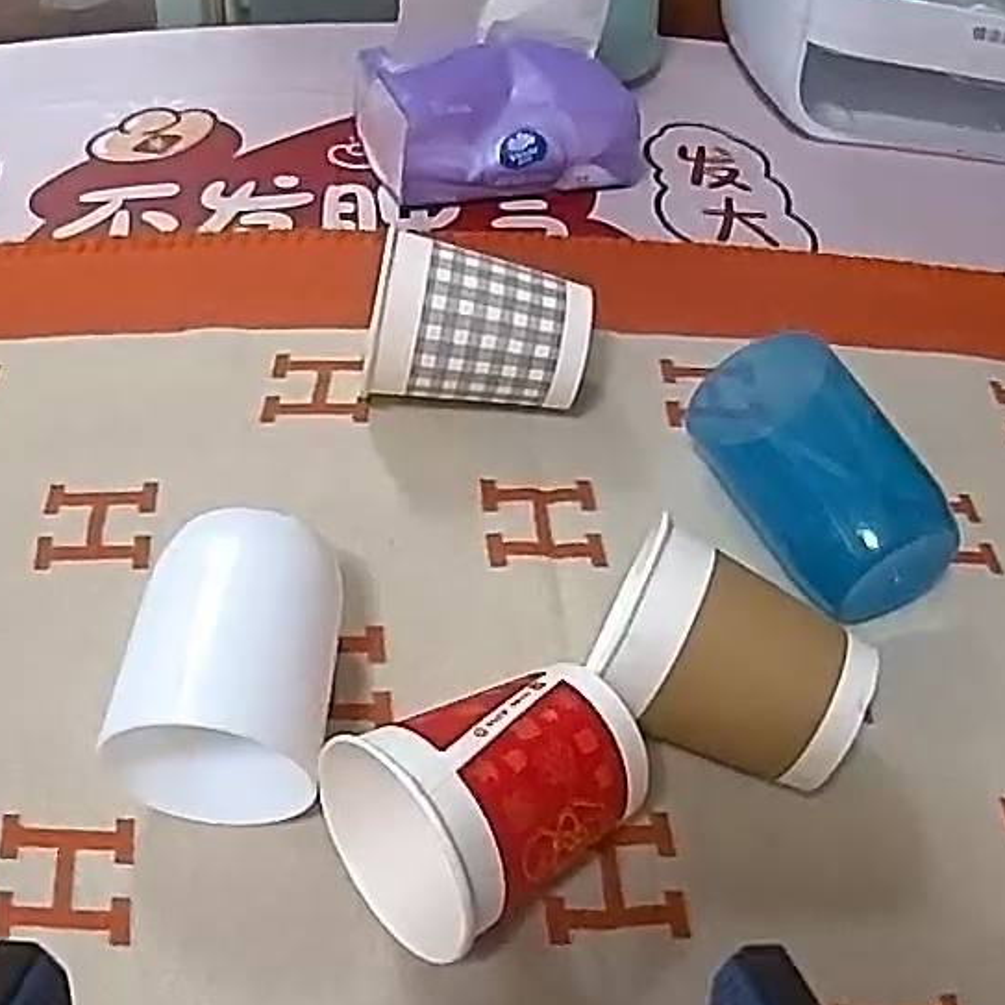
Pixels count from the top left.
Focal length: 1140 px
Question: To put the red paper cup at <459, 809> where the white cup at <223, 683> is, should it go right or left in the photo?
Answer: Left.

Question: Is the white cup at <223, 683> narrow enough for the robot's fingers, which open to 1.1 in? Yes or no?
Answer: No.

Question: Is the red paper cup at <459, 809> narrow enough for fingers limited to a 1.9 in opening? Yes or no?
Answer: No.

